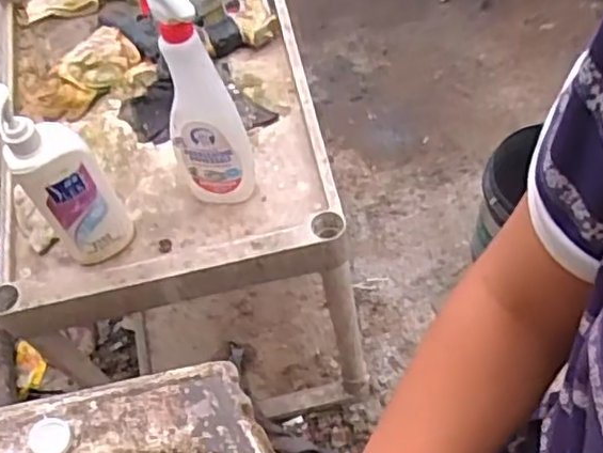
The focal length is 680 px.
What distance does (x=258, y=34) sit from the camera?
1022mm

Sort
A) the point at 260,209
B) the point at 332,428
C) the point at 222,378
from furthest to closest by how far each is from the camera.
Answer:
the point at 332,428 > the point at 260,209 > the point at 222,378

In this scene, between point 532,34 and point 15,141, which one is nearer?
point 15,141

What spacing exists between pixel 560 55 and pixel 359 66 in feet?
1.633

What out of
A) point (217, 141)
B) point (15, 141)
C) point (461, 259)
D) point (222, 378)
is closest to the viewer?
point (222, 378)

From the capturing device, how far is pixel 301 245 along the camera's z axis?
31.62 inches

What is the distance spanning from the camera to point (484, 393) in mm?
343

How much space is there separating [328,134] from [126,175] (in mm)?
804

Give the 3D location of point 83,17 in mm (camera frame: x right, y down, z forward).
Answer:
(-337, -314, 1115)

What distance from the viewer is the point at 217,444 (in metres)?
0.538

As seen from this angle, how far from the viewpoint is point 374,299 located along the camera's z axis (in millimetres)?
1424

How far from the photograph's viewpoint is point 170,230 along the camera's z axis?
2.859 ft

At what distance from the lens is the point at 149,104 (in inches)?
38.68

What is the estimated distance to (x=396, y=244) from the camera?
1.514m

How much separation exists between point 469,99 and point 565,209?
1481mm

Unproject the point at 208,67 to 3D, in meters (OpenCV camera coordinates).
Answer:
(-0.096, -0.159, 0.737)

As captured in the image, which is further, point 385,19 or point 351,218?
point 385,19

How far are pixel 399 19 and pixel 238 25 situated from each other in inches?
36.56

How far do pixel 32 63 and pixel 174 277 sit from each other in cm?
48.3

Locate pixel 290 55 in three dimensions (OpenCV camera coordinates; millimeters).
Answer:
(-14, -229, 982)

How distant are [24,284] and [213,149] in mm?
284

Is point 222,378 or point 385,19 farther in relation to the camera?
point 385,19

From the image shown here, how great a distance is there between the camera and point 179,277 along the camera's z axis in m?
0.809
